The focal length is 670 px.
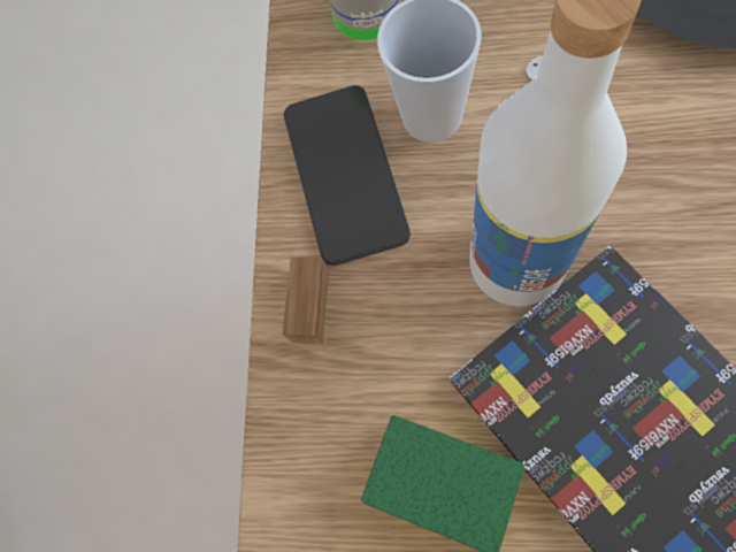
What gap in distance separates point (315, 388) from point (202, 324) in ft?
3.49

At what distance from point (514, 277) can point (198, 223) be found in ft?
4.15

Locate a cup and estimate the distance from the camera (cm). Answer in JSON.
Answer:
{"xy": [430, 53], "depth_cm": 54.1}

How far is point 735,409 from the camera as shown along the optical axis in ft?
1.52

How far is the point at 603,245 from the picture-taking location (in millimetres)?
527

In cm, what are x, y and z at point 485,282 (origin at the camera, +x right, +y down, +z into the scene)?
(8.9, 0.5, 50.1)

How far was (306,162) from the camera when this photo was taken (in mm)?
570

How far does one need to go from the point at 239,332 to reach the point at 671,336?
115.2 centimetres

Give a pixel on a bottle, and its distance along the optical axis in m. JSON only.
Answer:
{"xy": [551, 156], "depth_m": 0.318}

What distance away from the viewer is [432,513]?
44.6 centimetres

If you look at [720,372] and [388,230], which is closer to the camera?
[720,372]

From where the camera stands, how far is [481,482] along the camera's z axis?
17.67 inches

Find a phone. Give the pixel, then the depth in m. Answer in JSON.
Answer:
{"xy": [345, 176], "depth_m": 0.562}

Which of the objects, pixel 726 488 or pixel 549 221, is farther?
pixel 726 488

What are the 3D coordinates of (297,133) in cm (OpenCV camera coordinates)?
(-6.1, -12.3, 57.9)

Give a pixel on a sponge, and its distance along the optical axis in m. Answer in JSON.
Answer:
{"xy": [444, 484], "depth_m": 0.451}

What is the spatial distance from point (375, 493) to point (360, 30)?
0.40 m

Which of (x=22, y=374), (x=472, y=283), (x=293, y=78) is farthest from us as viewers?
(x=22, y=374)

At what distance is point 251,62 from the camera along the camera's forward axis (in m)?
1.73

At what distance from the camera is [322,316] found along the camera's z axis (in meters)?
0.52

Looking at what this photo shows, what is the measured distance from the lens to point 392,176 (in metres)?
0.56
